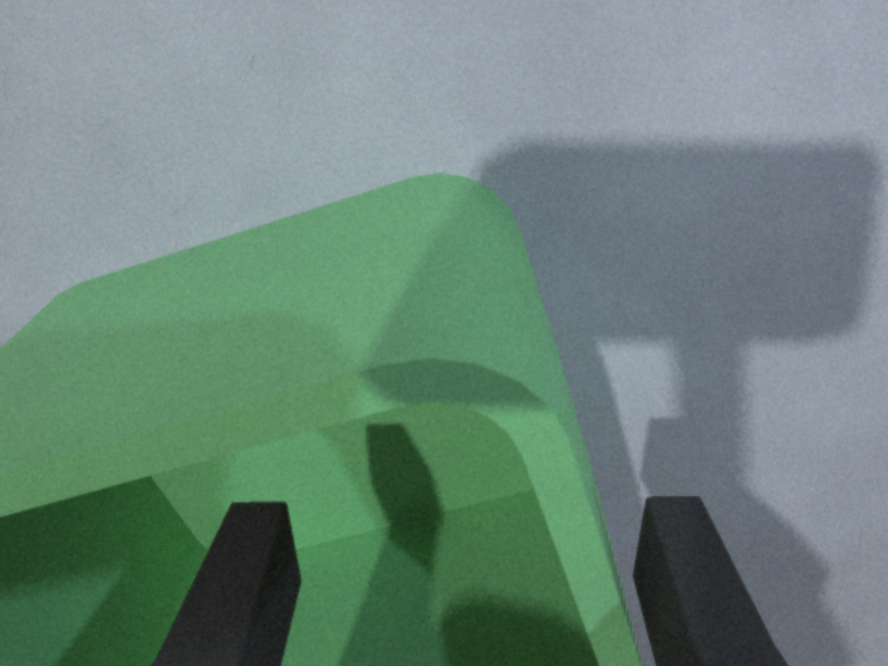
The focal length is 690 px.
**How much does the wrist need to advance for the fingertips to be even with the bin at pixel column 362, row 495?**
5.9 cm

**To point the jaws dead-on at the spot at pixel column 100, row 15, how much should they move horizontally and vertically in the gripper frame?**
left by 7.2 cm; up by 7.9 cm

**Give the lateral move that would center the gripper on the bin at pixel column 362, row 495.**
left by 3.0 cm

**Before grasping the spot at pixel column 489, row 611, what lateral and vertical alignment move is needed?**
right by 0.5 cm; down by 5.1 cm

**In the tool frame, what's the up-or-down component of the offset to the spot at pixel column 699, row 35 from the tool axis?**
up by 7.5 cm

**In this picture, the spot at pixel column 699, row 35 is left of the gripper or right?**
right

